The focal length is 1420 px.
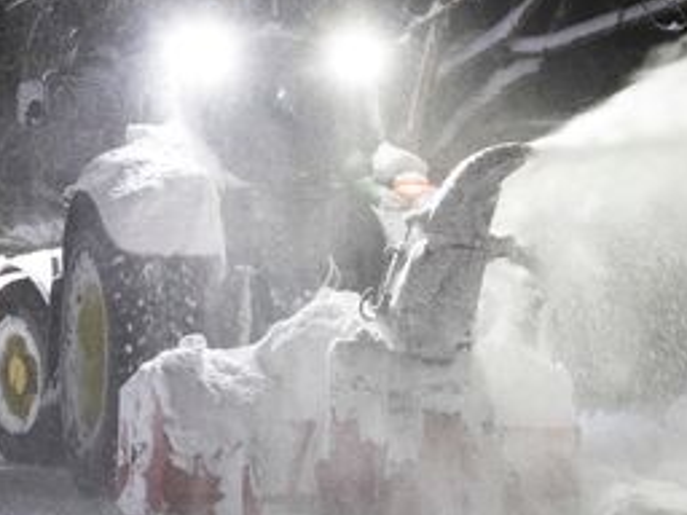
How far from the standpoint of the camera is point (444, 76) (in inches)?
754

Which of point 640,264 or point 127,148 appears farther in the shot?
point 640,264

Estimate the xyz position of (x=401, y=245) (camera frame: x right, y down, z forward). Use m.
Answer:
(0.32, -0.07, 7.81)

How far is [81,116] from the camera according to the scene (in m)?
10.2

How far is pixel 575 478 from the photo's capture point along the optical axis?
7.90 metres

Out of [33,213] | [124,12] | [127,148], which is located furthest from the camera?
[33,213]

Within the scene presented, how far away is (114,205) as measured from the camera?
8456 millimetres

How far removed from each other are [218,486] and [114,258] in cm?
175

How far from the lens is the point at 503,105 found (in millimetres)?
21320

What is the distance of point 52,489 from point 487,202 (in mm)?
3701

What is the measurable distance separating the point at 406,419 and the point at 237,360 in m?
0.96

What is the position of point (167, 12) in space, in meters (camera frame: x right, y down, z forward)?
(-1.34, -1.87, 10.74)

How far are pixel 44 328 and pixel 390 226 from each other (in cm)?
311

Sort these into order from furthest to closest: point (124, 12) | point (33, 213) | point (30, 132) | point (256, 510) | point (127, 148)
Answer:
point (33, 213)
point (124, 12)
point (30, 132)
point (127, 148)
point (256, 510)

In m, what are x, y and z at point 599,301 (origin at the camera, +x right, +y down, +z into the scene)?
(2.11, 0.36, 11.75)

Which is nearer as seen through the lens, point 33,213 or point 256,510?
point 256,510

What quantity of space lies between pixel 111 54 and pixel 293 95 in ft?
4.68

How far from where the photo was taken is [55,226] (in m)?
19.5

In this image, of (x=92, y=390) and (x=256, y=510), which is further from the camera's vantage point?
(x=92, y=390)

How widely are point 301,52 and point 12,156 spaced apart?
29.4 feet

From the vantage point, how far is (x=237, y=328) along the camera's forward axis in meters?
8.55

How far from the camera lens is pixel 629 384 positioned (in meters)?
15.8

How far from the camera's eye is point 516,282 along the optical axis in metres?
8.73
